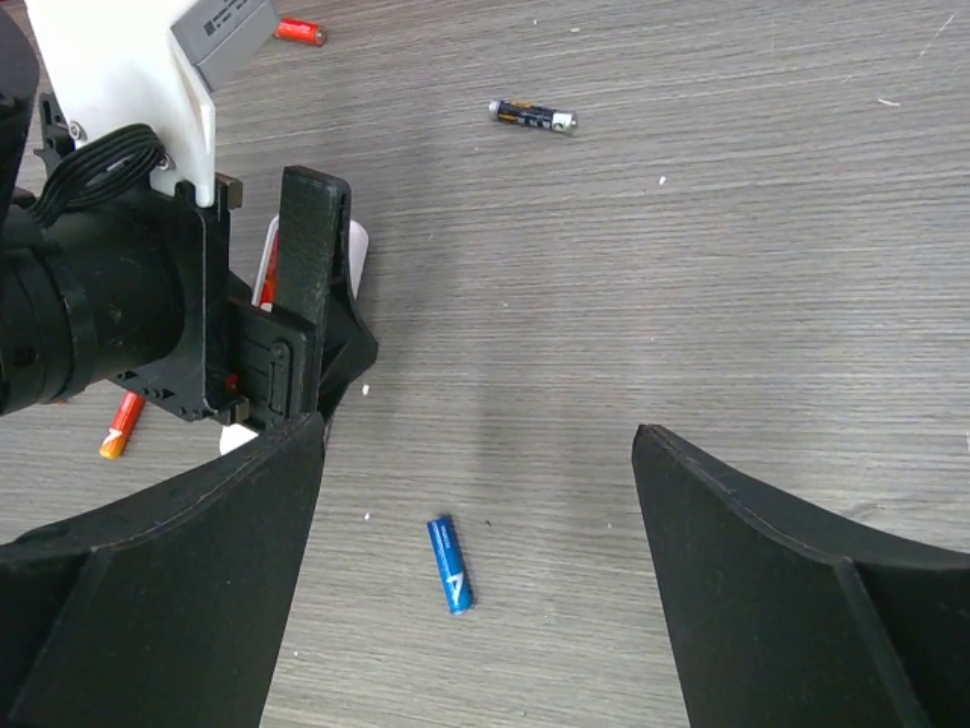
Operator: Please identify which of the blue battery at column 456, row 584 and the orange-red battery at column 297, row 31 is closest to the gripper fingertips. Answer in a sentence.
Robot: The blue battery is the closer one.
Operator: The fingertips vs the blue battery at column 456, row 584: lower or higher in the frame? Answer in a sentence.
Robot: In the frame, the fingertips appear higher than the blue battery at column 456, row 584.
